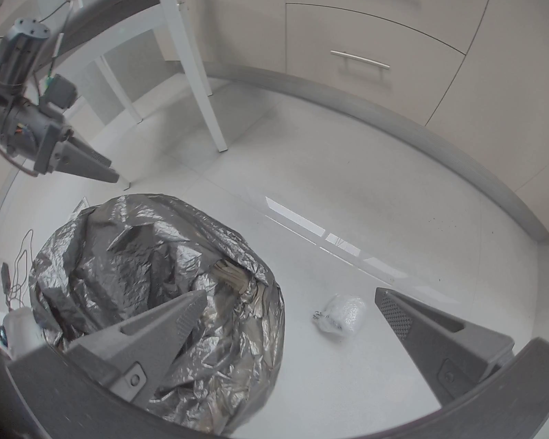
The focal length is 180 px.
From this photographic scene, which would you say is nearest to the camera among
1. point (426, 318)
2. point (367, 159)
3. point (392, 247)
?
point (426, 318)

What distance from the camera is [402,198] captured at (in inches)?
15.48

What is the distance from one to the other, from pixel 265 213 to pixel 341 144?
1.001ft

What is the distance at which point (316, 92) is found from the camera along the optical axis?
0.518 metres

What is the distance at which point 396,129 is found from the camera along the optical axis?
0.452 m

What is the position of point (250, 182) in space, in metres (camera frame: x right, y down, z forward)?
(-0.061, -0.090, 0.437)

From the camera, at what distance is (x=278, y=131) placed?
50.5cm

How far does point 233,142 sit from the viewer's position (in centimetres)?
49.7

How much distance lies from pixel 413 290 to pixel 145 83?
1390 millimetres

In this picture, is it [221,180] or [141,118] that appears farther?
[141,118]

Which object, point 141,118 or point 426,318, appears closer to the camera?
point 426,318

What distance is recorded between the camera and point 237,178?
44.5 cm

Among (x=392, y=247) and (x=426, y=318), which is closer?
(x=426, y=318)

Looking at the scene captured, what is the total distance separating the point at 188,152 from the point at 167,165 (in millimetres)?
75

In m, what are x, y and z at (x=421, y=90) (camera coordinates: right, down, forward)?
(0.354, -0.306, 0.279)

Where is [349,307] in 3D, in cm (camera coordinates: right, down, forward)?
(12.3, 15.0, 27.1)

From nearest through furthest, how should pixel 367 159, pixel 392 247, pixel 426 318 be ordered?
1. pixel 426 318
2. pixel 392 247
3. pixel 367 159

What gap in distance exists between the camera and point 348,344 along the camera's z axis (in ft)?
0.948

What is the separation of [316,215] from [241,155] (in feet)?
0.878

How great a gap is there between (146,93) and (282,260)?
44.13 inches

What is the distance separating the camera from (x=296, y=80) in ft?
1.696

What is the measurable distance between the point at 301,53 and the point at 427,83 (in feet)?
1.147

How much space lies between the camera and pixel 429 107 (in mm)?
296
